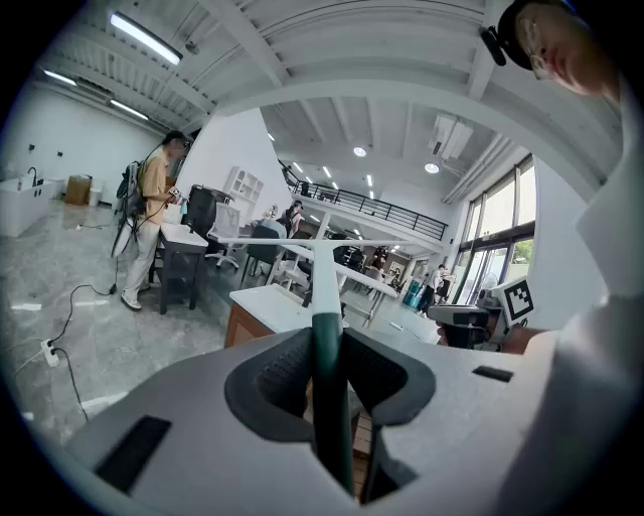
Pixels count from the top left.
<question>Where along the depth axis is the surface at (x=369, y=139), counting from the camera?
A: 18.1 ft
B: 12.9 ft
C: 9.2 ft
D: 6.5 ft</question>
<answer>A</answer>
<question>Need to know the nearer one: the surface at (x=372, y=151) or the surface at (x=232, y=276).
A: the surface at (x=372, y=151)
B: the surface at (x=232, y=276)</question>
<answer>B</answer>
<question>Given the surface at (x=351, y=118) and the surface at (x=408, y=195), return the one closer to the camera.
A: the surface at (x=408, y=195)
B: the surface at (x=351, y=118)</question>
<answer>B</answer>
